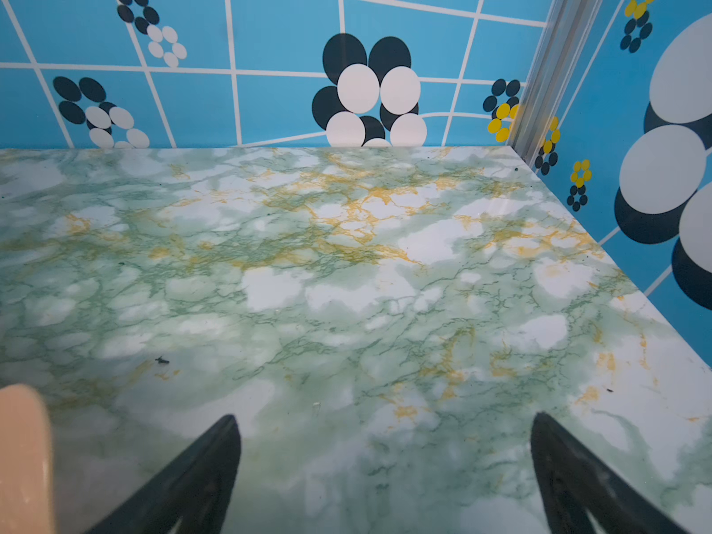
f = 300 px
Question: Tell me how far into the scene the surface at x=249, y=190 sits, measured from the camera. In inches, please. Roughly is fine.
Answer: About 13 inches

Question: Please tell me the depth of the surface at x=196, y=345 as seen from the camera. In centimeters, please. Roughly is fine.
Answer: About 21 centimeters

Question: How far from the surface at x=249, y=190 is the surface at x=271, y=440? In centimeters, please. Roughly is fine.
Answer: About 23 centimeters

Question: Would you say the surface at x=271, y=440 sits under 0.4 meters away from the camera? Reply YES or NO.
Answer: YES

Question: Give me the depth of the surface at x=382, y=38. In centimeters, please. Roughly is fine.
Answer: About 35 centimeters

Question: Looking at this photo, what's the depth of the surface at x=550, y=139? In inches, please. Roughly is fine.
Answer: About 16 inches

